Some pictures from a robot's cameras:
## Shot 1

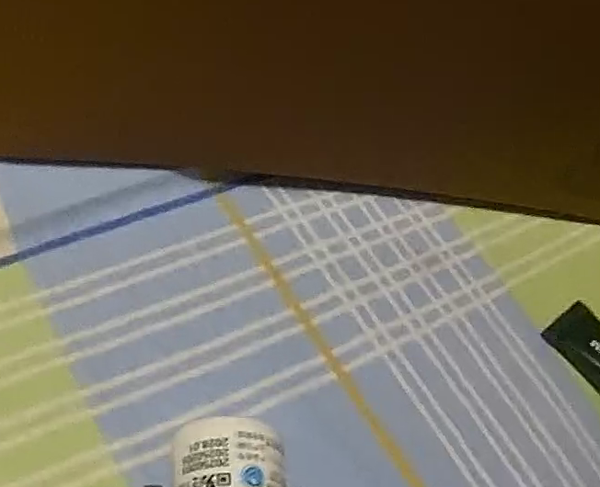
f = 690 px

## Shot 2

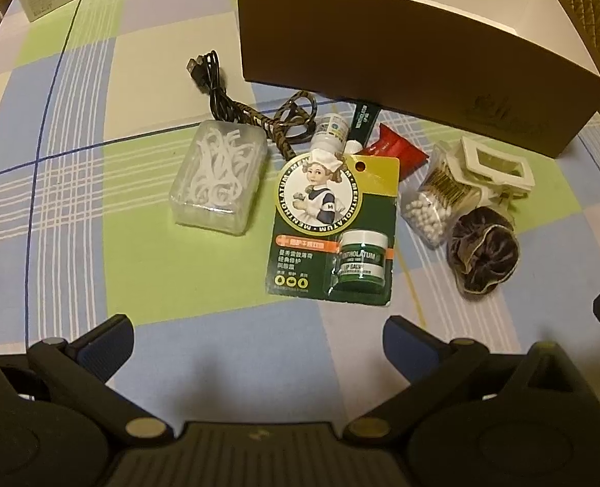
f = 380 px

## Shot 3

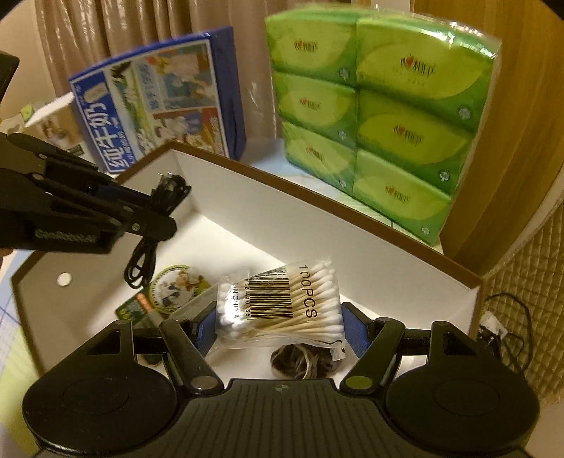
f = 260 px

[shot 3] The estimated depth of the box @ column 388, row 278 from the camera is 0.204 m.
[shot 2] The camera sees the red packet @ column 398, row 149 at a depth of 0.288 m.
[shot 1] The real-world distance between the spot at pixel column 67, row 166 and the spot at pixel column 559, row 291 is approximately 0.182 m.
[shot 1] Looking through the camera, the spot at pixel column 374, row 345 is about 0.211 m away.
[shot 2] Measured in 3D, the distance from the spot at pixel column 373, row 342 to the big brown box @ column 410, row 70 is 0.216 m.
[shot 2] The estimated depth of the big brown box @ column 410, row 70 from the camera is 0.285 m.
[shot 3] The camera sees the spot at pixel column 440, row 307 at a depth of 0.183 m.
